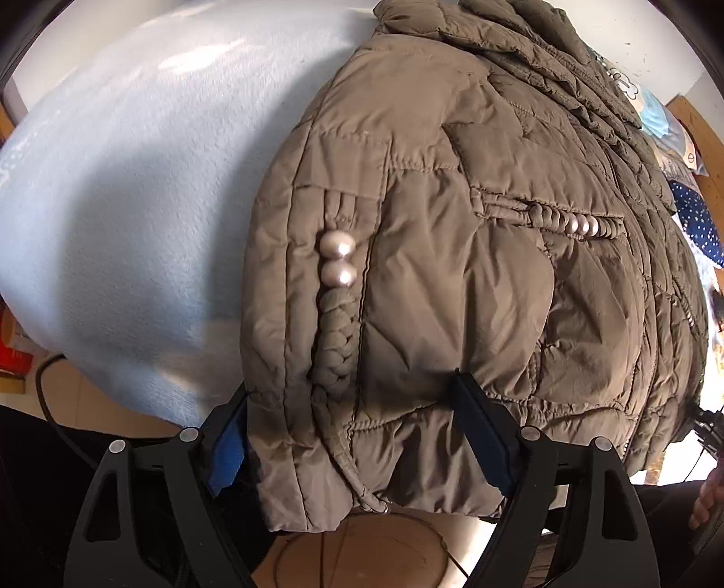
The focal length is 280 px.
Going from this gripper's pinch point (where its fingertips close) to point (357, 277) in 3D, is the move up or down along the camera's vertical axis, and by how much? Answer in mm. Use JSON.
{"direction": "up", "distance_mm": 43}

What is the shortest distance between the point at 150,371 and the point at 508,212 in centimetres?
19.5

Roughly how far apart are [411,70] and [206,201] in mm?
128

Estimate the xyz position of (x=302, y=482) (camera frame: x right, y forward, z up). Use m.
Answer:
(-0.020, 0.080, -0.063)

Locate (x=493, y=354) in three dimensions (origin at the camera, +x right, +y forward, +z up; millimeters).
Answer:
(53, 99, -21)

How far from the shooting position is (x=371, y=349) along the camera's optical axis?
0.302 ft

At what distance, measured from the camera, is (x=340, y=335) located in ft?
0.287

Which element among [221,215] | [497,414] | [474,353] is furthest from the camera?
[221,215]

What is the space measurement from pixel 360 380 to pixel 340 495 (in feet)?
0.156

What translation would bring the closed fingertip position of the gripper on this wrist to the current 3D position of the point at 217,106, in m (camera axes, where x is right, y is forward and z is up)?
(-0.097, 0.006, 0.169)

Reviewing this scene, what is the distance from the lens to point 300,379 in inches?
3.39

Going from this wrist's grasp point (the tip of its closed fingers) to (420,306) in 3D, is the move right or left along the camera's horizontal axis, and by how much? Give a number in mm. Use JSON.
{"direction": "right", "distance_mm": 21}

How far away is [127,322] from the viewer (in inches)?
4.41

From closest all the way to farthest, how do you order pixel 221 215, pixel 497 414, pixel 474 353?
pixel 497 414, pixel 474 353, pixel 221 215

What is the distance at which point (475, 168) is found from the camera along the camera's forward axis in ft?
0.338

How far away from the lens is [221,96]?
0.140m

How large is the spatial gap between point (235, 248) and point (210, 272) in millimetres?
17

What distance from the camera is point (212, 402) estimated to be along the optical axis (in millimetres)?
122

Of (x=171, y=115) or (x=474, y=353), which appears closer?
(x=474, y=353)

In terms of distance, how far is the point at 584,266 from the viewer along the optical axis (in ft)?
0.345

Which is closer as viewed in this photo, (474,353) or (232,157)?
(474,353)

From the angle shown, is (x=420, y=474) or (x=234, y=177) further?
(x=234, y=177)

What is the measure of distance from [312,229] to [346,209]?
0.014 meters

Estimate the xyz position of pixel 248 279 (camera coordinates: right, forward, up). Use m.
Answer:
(-0.037, 0.086, 0.007)

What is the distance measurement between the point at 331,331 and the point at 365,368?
18mm

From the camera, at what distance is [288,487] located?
0.079m

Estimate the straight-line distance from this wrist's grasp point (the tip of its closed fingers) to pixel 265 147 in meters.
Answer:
0.132
